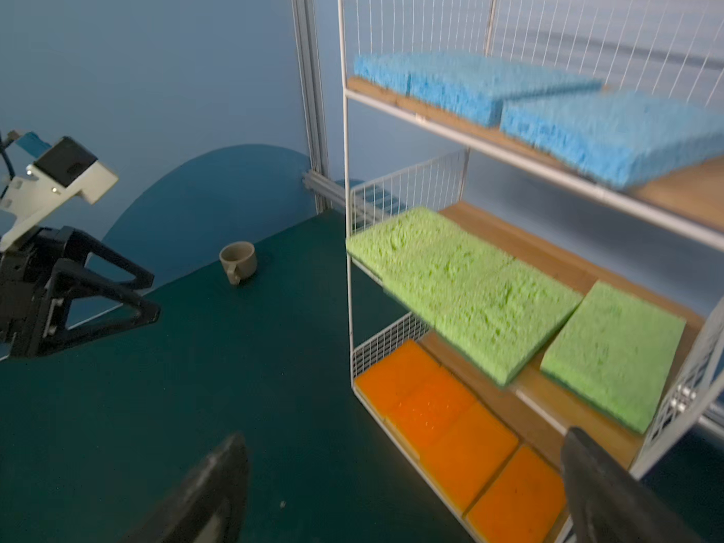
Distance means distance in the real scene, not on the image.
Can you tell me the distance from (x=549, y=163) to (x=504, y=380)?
14.6 cm

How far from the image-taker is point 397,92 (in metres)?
0.255

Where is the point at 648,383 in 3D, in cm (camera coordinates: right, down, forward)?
(19.8, 7.2, 22.5)

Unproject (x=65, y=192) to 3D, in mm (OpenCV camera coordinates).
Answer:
(-236, -60, 303)

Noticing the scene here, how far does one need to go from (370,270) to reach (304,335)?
31.8 cm

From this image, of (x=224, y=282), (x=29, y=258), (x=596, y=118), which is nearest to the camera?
(x=596, y=118)

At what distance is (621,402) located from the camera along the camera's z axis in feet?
0.720

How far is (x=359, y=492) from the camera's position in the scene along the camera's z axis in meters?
0.446

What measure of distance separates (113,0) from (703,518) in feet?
3.476

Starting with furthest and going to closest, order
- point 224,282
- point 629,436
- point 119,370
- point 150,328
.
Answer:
point 224,282 → point 150,328 → point 119,370 → point 629,436

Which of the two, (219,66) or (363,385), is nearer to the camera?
(363,385)

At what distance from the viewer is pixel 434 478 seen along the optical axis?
1.372 feet

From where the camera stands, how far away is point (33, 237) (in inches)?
12.09

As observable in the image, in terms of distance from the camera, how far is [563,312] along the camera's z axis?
277mm

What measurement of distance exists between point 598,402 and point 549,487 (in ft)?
0.763

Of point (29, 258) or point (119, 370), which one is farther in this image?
point (119, 370)

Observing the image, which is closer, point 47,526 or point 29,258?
point 29,258

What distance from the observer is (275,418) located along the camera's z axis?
527 millimetres

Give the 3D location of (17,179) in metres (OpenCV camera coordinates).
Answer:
(-0.271, -0.070, 0.303)

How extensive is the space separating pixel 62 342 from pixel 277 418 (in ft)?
0.974

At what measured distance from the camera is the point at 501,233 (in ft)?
1.348

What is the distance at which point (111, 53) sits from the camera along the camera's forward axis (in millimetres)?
599

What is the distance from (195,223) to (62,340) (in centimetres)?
54.1
